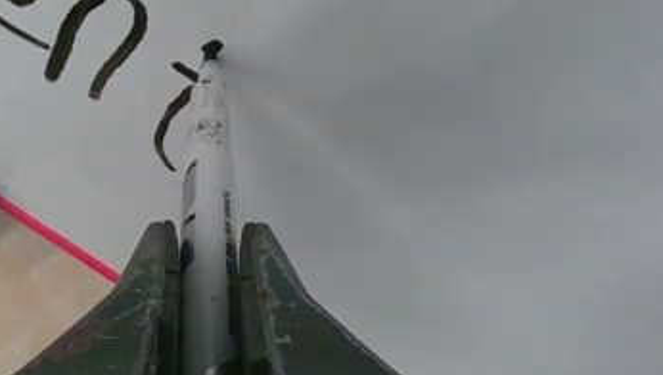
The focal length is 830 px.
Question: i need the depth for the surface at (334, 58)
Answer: I'd say 17.8 centimeters.

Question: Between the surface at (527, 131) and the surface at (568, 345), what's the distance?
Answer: 7.1 centimeters

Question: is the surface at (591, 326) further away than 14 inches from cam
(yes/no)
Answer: No.

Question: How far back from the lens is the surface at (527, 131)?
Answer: Somewhere near 17.6 centimeters.

